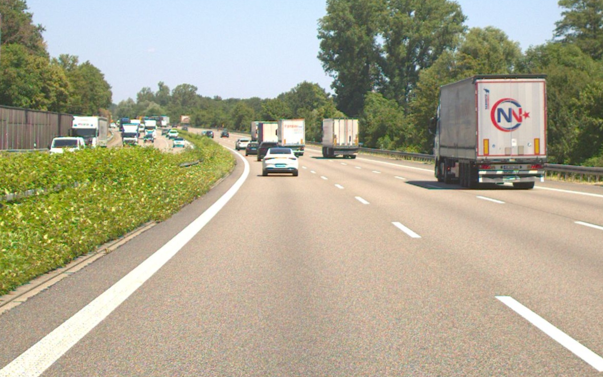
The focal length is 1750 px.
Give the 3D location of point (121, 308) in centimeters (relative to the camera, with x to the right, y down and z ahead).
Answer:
(-169, 112, 1649)

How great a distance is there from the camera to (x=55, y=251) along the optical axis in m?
21.4

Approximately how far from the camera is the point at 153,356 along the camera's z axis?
12794 millimetres

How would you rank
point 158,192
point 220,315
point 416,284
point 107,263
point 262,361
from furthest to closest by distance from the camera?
point 158,192 > point 107,263 > point 416,284 > point 220,315 > point 262,361

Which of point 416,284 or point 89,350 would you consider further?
point 416,284

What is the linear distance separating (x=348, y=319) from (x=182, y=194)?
83.4 ft

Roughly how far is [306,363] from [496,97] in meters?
48.7

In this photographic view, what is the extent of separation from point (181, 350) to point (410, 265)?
949cm

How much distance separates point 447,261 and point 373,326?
8278mm

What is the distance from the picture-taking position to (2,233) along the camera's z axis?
68.7 ft

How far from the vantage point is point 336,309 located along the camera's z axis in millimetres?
16641

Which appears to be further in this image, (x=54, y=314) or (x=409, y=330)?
(x=54, y=314)

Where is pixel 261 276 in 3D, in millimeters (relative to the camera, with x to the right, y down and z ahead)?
(-459, 1019, 20427)

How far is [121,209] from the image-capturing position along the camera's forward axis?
29004 millimetres

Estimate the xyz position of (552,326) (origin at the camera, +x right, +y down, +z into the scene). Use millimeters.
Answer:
(2135, 1162, 14859)

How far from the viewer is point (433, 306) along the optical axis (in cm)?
1676

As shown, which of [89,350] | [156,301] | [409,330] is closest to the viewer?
[89,350]

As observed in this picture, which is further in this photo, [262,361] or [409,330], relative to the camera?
[409,330]

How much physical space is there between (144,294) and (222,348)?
4.75m

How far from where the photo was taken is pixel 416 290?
1864 cm

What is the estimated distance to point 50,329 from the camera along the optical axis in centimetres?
1445

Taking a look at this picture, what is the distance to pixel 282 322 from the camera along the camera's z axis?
599 inches

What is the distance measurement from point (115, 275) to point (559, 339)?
7953mm
